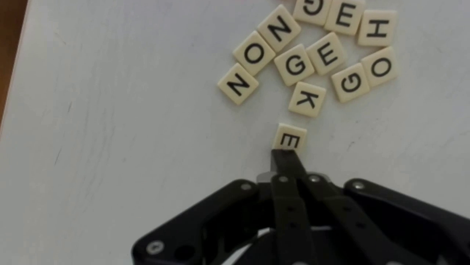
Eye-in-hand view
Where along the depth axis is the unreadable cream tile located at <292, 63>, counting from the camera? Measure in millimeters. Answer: Roughly 160 mm.
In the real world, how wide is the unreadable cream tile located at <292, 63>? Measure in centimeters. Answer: Roughly 1.9 cm.
